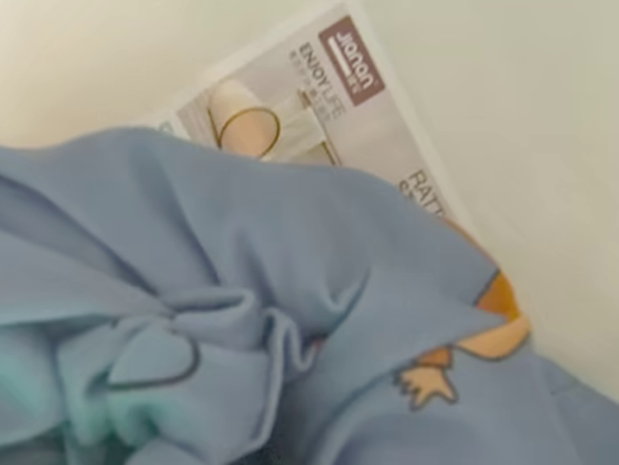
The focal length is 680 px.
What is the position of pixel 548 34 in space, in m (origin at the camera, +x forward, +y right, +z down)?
(0.172, 0.055, -0.046)

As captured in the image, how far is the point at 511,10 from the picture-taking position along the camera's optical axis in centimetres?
17.3

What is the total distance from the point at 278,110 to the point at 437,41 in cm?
4.2

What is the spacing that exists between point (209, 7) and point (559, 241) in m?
0.106

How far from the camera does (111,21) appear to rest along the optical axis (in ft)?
0.566

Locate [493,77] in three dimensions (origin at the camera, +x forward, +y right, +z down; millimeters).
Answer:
(178, 44, -37)

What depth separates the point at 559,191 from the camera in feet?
0.591

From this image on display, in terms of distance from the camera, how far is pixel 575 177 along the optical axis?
0.178m

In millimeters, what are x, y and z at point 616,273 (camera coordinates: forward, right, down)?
(178, 74, 11)

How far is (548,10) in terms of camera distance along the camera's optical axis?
0.170m

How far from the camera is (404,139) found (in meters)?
0.181

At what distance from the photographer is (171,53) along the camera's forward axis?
0.178 meters

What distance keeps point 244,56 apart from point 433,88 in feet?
0.158

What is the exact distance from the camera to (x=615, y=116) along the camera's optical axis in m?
0.171

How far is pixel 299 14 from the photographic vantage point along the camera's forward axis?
17.8 cm
